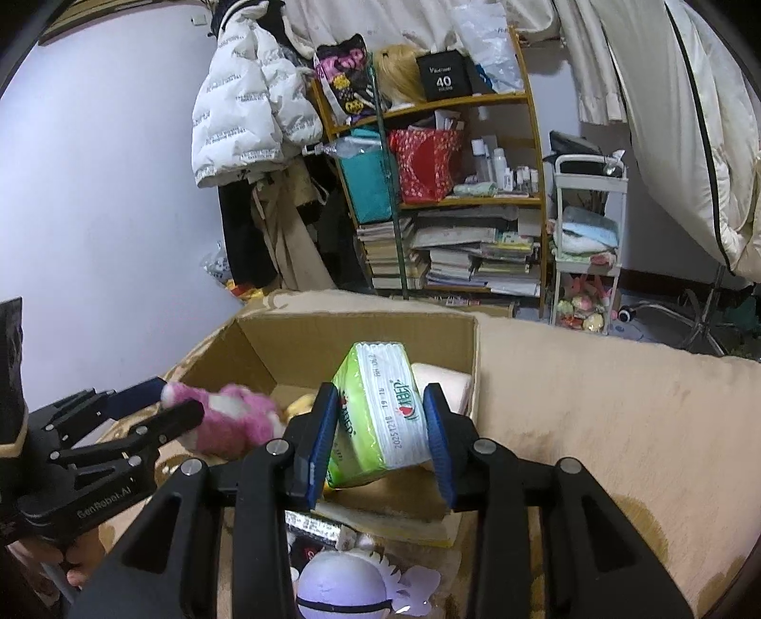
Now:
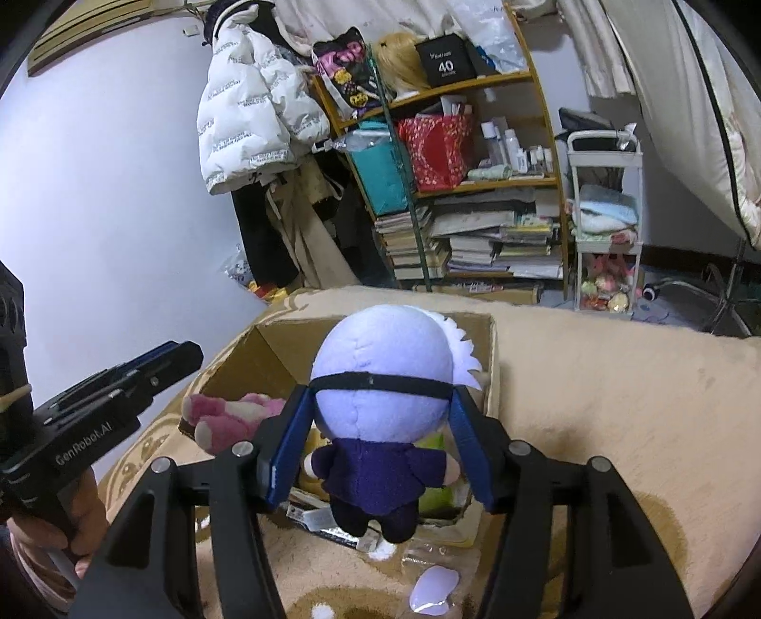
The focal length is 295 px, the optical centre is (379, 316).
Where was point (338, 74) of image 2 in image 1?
[337, 79]
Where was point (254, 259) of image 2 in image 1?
[234, 257]
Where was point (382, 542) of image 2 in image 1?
[360, 541]
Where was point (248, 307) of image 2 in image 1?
[225, 304]
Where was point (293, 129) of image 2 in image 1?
[286, 130]
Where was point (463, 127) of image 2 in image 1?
[454, 142]
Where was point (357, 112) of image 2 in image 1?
[351, 119]
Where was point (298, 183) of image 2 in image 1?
[285, 184]
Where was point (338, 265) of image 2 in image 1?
[316, 270]
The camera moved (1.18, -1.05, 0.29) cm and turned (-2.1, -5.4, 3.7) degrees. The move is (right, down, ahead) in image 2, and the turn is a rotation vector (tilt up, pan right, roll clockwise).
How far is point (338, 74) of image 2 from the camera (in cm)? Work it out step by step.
Match in image 1: (337, 79)
Lens distortion: too large to triangulate
Depth ≈ 70.0 cm
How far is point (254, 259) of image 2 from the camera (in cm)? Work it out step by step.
Match in image 1: (234, 257)
Lens distortion: too large to triangulate
Depth ≈ 108.8 cm
